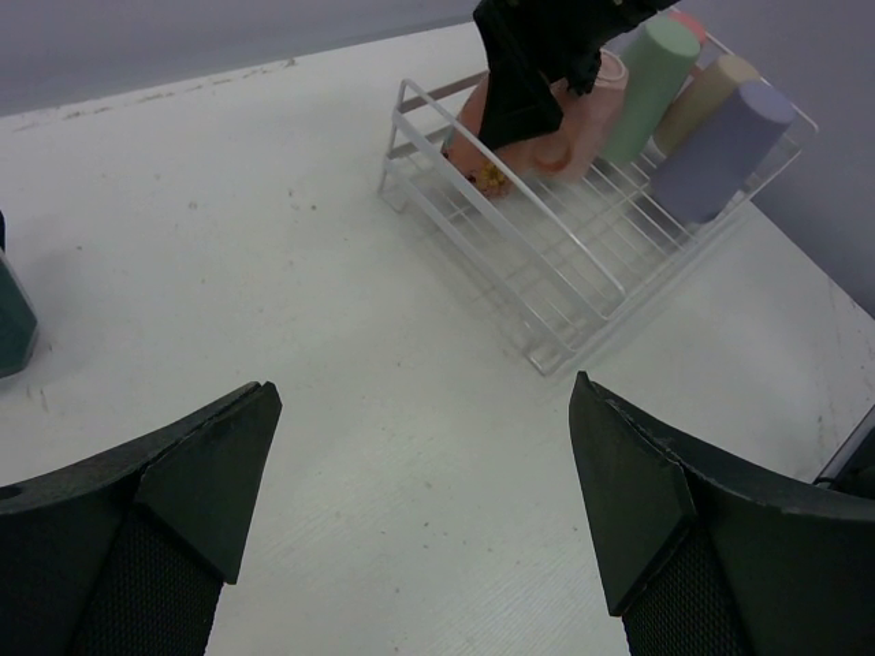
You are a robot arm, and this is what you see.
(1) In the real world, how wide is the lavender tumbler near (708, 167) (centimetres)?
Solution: 7.0cm.
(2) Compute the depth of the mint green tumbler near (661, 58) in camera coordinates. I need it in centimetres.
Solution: 50.3cm.
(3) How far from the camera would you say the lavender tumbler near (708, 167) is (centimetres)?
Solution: 53.2cm.
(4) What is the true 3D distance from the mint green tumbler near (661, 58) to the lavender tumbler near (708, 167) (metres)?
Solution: 0.116m.
